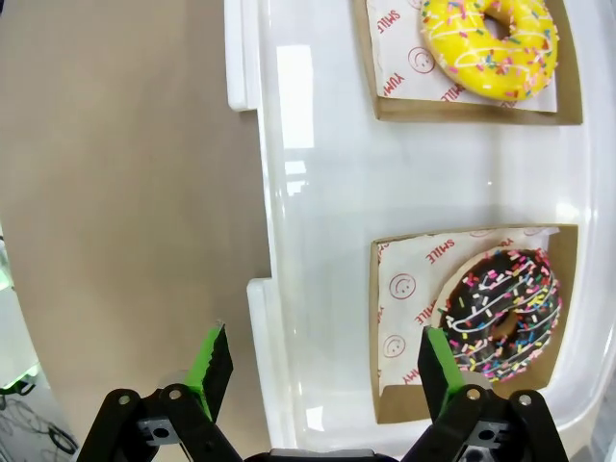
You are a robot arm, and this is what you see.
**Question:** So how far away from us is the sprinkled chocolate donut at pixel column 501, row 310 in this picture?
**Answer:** Somewhere near 0.185 m.

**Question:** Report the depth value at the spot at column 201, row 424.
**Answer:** I'd estimate 0.082 m.

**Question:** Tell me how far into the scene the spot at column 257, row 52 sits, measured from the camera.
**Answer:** That's 0.175 m.

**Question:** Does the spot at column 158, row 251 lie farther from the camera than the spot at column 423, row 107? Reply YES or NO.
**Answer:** YES

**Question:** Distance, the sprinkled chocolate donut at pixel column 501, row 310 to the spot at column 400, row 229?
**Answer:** About 0.081 m apart.

